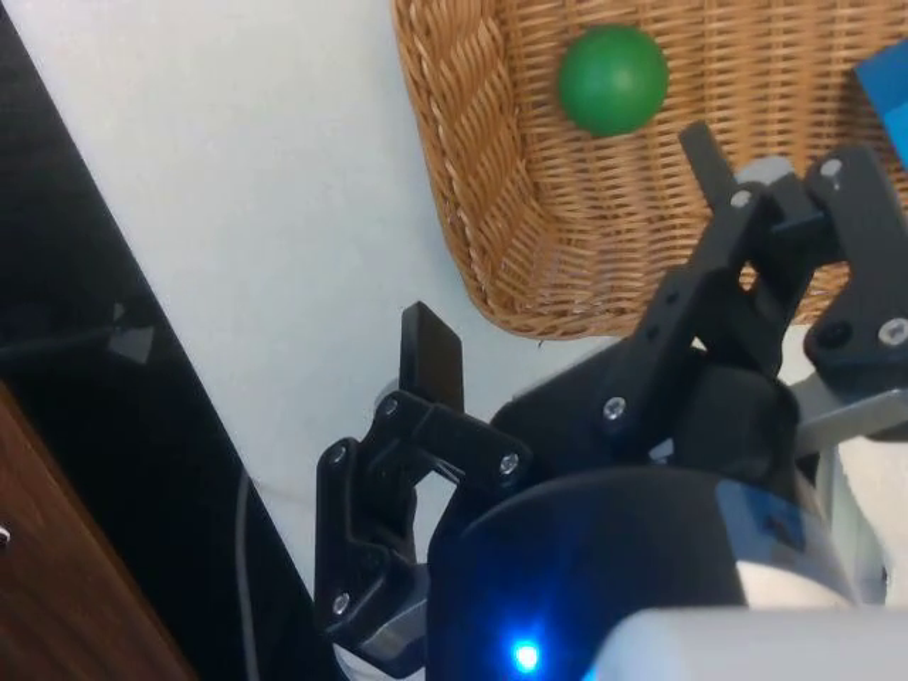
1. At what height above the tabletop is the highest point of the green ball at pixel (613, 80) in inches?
2.0
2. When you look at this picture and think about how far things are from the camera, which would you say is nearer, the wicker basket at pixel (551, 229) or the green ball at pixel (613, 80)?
green ball
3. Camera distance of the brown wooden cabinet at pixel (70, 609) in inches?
32.8
